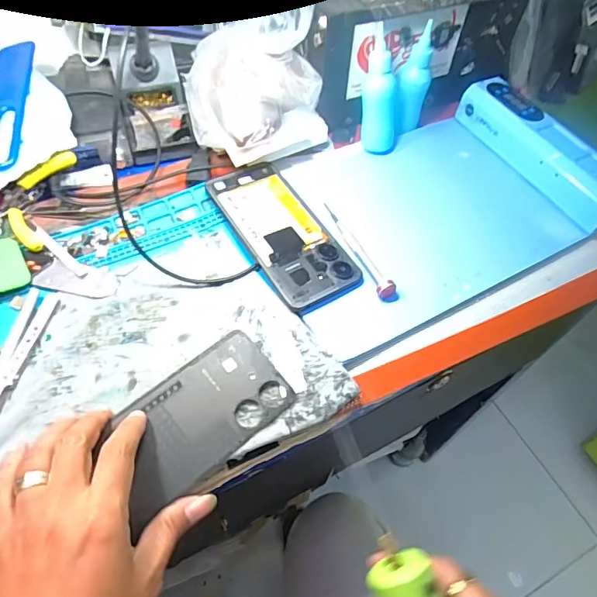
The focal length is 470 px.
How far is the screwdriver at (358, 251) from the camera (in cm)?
43.8
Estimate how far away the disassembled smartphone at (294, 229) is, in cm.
43.7
